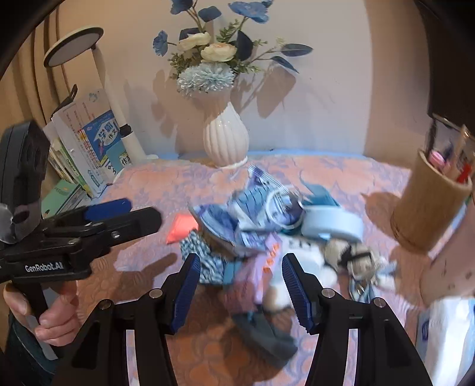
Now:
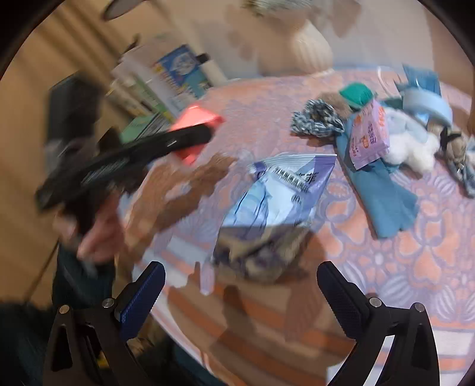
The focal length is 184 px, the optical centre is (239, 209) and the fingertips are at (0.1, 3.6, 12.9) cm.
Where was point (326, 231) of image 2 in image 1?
[203, 368]
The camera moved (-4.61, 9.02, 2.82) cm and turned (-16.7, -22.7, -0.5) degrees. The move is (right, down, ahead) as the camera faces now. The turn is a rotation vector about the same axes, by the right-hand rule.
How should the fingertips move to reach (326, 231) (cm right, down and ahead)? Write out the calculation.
In image 1: (203, 368)
Lens distortion: too large to triangulate
Depth by eye ≈ 13.6 cm
Right of the camera ≈ 7.0 cm
Down from the camera ≈ 1.7 cm
Offset = (right, down, depth) - fingertips = (7.0, 1.7, 13.6) - (0.1, 3.6, 12.9) = (6.9, -1.9, 0.7) cm
Is that point where the fingertips would close? no
